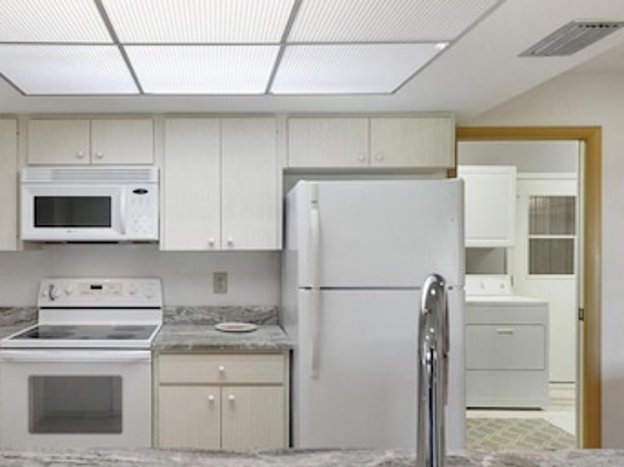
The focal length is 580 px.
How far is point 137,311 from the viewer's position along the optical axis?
10.8 feet

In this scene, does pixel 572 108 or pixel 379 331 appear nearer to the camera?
pixel 379 331

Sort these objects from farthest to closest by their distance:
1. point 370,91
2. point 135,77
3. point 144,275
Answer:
point 144,275, point 370,91, point 135,77

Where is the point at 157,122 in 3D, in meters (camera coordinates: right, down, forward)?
(-0.85, -0.61, 3.07)

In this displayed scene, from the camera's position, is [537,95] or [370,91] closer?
[370,91]

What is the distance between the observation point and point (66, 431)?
2662 mm

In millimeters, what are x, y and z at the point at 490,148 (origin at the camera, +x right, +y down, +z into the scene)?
(1506, -745, 5436)

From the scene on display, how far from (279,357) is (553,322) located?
3462 mm

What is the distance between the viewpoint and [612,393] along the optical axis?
366 cm

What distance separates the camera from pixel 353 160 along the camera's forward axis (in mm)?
3238

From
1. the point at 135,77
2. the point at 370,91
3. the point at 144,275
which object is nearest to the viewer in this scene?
the point at 135,77

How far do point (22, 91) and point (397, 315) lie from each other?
6.69 ft

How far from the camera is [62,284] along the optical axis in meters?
3.21

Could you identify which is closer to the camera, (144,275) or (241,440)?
(241,440)

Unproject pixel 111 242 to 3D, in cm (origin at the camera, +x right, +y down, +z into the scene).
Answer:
(-118, 5, 324)

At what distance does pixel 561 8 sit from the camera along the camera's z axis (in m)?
1.96

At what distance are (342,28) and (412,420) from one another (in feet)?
5.91

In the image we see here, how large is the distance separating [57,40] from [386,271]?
1.73 meters

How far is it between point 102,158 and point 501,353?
3493 millimetres

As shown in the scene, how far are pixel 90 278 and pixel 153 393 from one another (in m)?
0.91

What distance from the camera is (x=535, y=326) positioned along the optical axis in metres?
4.97

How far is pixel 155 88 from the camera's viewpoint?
2.56 meters

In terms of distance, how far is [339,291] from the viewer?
2749 mm
